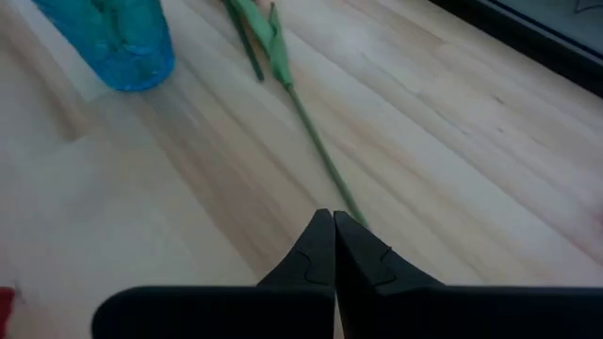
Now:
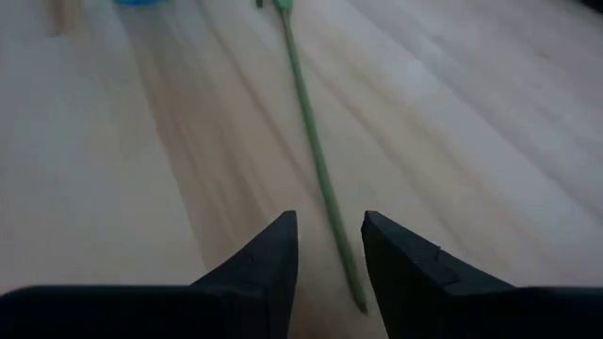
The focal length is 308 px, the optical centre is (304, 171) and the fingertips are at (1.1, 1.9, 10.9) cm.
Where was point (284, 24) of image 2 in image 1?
[293, 98]
